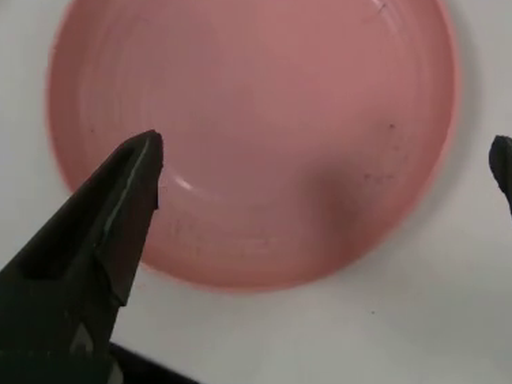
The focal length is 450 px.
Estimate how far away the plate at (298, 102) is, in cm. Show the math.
Actual size: about 19.3 cm
Opposite edges: (48, 102), (455, 102)
Apparent size = 455 - 48 = 407 px
Depth = focal length * actual size / apparent size = 450 * 19.3 / 407 = 21.3 cm
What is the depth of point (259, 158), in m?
0.228
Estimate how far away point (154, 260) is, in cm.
21.2
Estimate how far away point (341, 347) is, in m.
0.207
